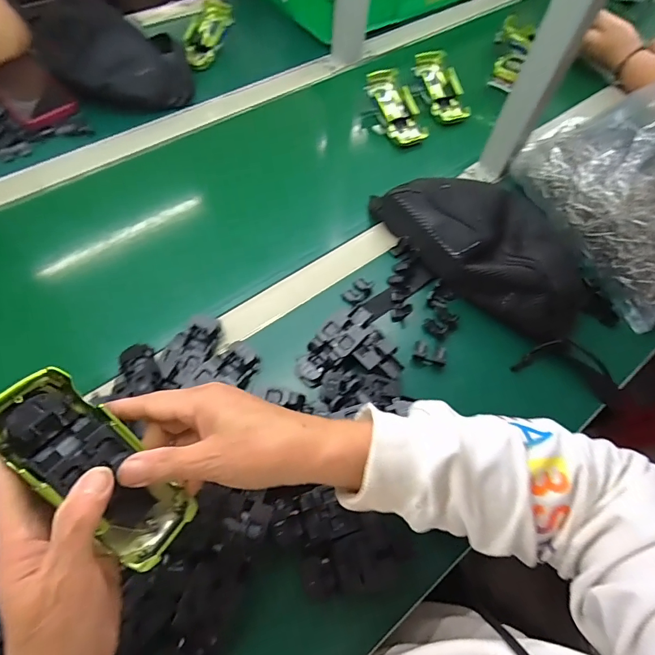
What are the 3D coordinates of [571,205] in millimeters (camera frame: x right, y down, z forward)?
(311, -155, 517)

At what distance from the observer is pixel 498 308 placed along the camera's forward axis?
469 millimetres

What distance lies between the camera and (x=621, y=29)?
70.1cm

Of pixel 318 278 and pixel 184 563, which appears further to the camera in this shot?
pixel 318 278

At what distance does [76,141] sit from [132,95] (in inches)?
4.23

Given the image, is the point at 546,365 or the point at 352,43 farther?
the point at 352,43

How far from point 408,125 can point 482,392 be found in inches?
17.50

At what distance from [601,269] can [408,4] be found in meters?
0.635

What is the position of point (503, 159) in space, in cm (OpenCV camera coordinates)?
(25.2, -24.1, 58.1)

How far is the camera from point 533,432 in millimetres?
283

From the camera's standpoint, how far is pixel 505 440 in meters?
0.275

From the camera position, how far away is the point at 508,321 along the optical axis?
0.468 m

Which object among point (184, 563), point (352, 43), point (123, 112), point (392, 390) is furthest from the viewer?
point (352, 43)

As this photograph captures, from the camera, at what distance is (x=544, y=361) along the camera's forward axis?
455mm

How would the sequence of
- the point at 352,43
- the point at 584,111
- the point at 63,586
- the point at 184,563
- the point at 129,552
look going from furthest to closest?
1. the point at 584,111
2. the point at 352,43
3. the point at 184,563
4. the point at 129,552
5. the point at 63,586

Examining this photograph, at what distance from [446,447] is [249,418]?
0.414 feet

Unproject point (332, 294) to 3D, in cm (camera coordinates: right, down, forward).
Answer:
(0.6, -4.0, 49.7)

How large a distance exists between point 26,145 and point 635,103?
79.7 centimetres

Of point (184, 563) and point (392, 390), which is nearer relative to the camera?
point (184, 563)

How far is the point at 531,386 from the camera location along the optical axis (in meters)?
0.450

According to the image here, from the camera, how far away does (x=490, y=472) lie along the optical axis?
26.3 cm

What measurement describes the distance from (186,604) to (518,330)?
0.418m

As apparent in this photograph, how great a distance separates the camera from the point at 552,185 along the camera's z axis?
53.4cm
